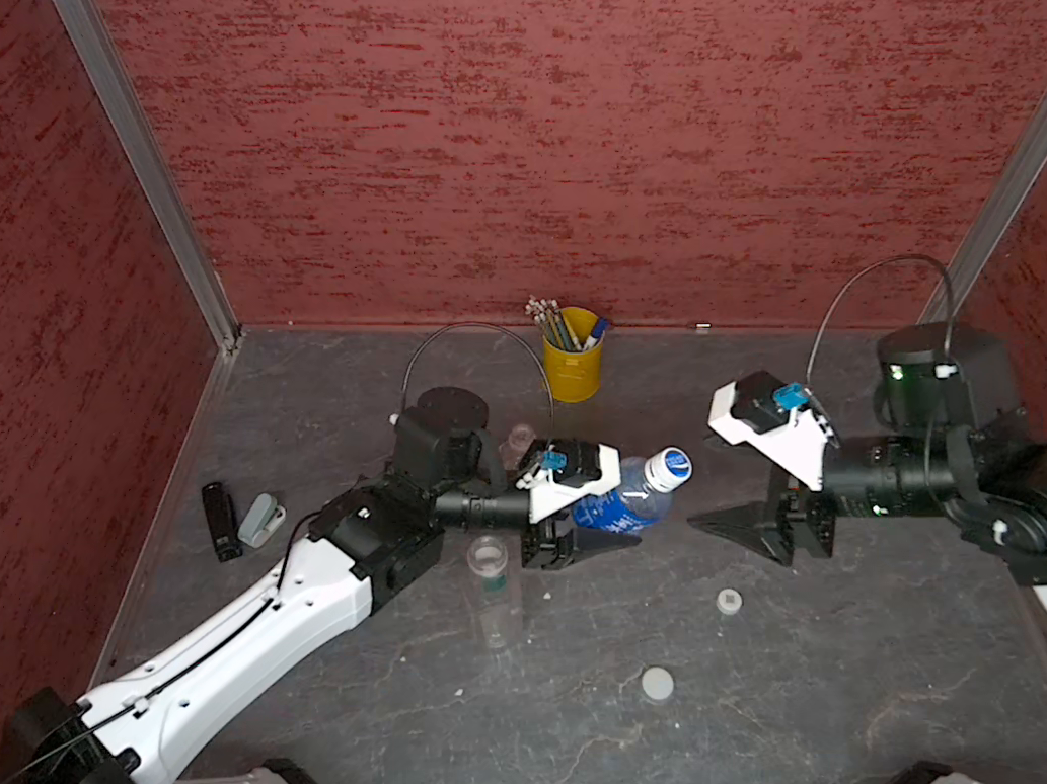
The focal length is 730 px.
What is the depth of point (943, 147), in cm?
101.0
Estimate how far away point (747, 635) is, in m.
0.909
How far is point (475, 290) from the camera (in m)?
1.201
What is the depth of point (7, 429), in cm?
76.7
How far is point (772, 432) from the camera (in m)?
0.483
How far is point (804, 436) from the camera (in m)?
0.491
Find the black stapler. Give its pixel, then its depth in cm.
(221, 515), 97.1 cm
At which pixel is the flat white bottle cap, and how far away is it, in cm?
(658, 683), 86.7 cm
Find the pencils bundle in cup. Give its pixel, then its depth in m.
(550, 318), 1.016 m
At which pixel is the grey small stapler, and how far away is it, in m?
(266, 518), 0.970 m
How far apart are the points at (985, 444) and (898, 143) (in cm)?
71.0
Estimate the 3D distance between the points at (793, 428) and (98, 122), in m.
0.930
